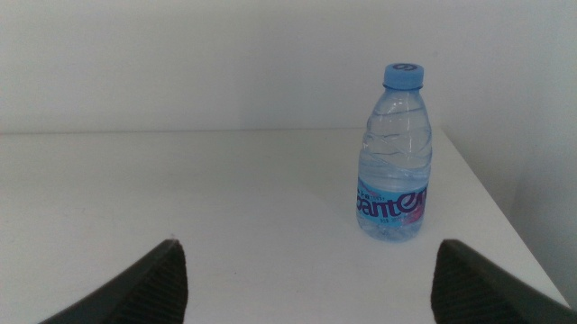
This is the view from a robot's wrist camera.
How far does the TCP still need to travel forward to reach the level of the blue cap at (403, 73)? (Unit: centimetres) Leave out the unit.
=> 24.1
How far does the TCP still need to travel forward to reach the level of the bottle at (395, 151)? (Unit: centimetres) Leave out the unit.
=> 24.4
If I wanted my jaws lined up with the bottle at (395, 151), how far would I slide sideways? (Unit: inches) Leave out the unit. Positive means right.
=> 3.5
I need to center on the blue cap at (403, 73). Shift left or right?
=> right
